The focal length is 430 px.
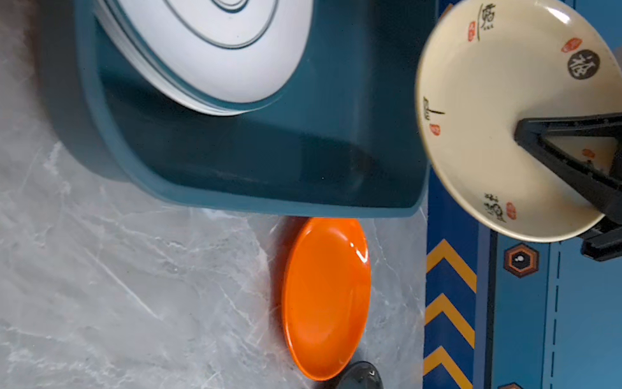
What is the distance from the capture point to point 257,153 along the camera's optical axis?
33.0cm

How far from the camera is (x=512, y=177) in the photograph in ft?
0.994

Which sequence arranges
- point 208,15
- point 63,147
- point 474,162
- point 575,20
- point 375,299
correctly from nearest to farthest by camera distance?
point 63,147
point 208,15
point 474,162
point 575,20
point 375,299

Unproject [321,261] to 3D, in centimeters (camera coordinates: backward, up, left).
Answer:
(-40.5, -6.1, -0.8)

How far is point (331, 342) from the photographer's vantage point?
0.413 m

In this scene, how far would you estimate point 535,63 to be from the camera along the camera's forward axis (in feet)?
1.063

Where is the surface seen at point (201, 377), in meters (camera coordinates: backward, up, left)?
(-0.279, -0.120, 0.077)

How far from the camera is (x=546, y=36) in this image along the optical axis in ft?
1.066

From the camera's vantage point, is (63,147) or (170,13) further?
(170,13)

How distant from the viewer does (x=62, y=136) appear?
201mm

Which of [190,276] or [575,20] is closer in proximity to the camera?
[190,276]

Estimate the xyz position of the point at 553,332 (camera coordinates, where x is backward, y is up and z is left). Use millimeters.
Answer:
(-648, -188, -337)

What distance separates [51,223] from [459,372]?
680 mm

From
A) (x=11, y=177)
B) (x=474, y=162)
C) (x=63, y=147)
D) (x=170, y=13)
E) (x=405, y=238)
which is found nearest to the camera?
(x=11, y=177)

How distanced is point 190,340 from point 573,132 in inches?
10.88

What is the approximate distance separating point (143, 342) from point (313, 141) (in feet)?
0.741

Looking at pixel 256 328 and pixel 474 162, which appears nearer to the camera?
pixel 474 162

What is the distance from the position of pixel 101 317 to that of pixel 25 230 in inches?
2.38

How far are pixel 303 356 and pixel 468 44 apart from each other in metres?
0.252

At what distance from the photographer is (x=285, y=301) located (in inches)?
13.42

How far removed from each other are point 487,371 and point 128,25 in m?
0.689

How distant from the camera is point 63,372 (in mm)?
199

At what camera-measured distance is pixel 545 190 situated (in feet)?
1.002
